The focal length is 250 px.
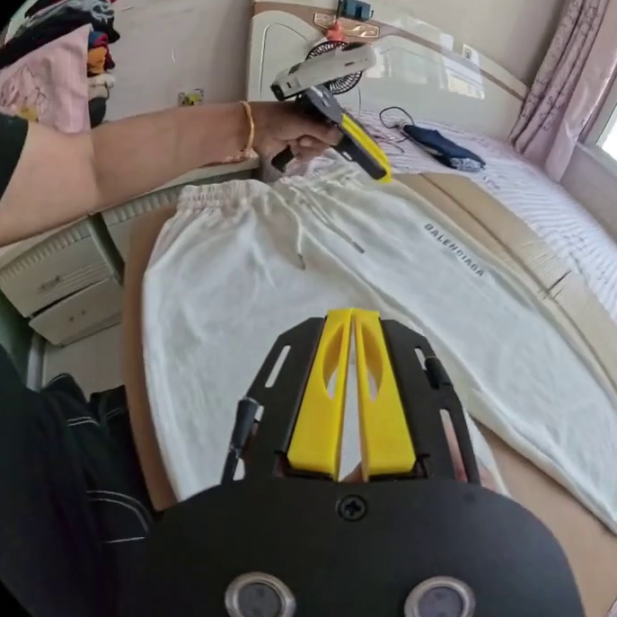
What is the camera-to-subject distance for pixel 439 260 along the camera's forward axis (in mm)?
530

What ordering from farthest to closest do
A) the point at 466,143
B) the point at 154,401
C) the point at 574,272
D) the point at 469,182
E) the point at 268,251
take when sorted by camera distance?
the point at 466,143 > the point at 469,182 > the point at 574,272 > the point at 268,251 > the point at 154,401

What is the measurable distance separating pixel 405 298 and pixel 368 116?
136.5cm

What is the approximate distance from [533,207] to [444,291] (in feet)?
3.869

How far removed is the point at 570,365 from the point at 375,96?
67.15 inches

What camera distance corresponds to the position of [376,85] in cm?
115.0

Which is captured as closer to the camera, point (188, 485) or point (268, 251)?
point (188, 485)

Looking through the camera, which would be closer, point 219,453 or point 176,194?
point 219,453

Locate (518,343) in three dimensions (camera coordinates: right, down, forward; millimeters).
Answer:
(437, 74, 403)

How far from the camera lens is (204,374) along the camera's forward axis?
0.356 metres

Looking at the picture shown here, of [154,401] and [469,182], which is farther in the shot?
[469,182]

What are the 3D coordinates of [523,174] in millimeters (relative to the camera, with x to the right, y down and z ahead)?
(1570, -1047, 1278)

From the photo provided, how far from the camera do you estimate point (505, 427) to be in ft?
0.972

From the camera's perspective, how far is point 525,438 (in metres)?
0.287

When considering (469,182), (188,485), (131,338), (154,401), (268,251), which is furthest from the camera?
(469,182)

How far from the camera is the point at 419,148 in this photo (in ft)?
3.584

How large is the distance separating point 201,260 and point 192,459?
1.144 feet

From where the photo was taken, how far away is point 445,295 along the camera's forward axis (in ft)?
1.532

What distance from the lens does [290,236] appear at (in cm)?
50.2

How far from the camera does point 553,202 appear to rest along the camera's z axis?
111.0 cm

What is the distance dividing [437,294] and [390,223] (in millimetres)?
227

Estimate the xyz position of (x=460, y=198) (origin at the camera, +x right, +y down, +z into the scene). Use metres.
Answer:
(0.547, -0.418, 0.765)

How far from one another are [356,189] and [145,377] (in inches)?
25.22
